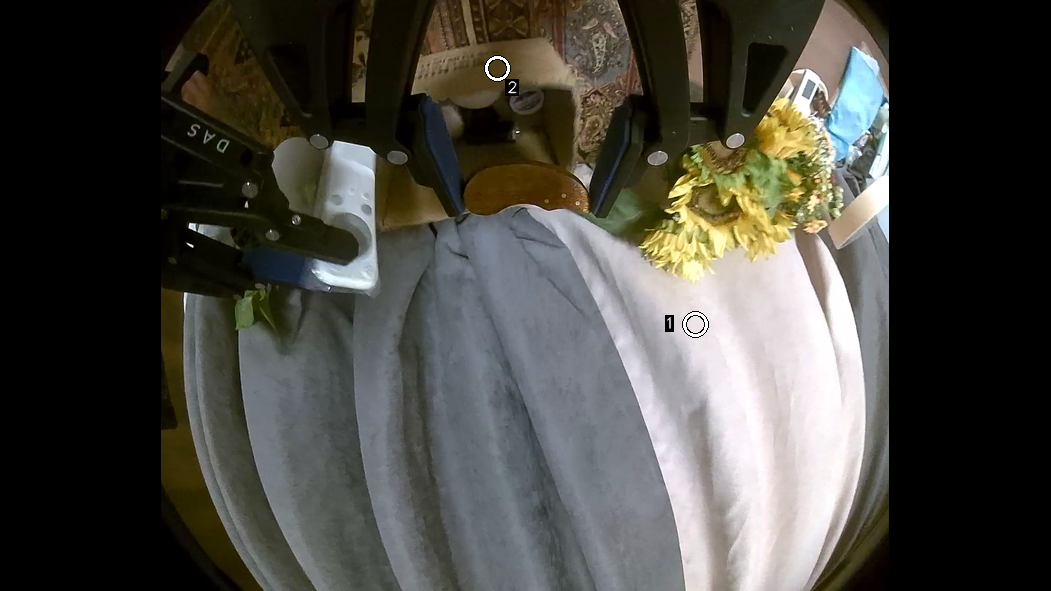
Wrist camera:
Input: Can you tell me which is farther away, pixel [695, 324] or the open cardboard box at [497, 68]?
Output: pixel [695, 324]
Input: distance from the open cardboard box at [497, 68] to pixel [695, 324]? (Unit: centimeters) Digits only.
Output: 33.6
